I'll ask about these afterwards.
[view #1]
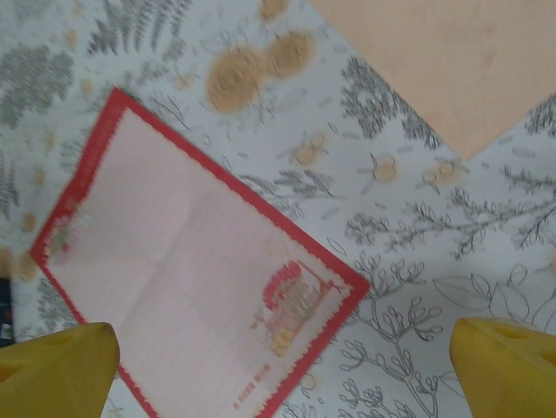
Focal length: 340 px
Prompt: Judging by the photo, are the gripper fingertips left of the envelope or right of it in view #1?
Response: left

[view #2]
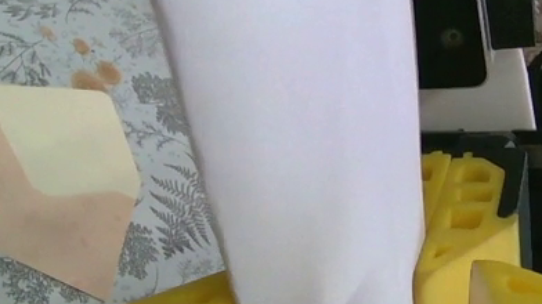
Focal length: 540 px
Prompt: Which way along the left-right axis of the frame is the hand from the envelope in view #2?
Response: right

